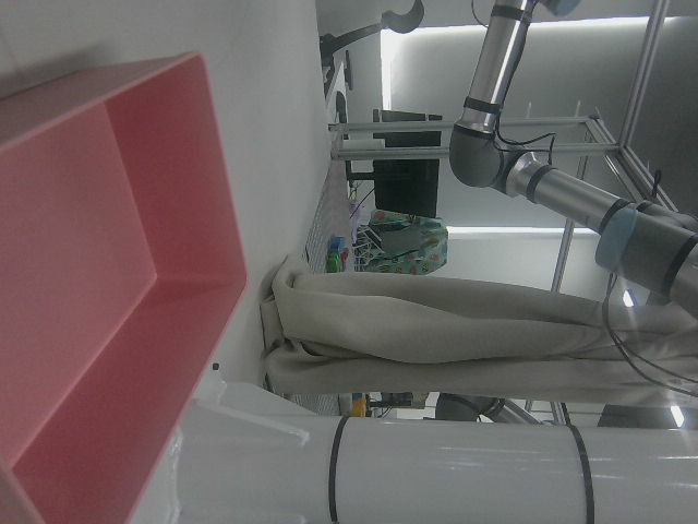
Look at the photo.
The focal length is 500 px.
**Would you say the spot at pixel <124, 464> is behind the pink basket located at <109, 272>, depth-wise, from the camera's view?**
no

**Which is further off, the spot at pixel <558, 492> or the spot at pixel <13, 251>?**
the spot at pixel <558, 492>

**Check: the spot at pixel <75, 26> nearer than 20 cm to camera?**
no

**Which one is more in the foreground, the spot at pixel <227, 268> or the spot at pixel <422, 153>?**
the spot at pixel <227, 268>

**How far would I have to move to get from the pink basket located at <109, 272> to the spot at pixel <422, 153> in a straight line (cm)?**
131.2 cm

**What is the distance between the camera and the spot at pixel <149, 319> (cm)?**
48.9 cm

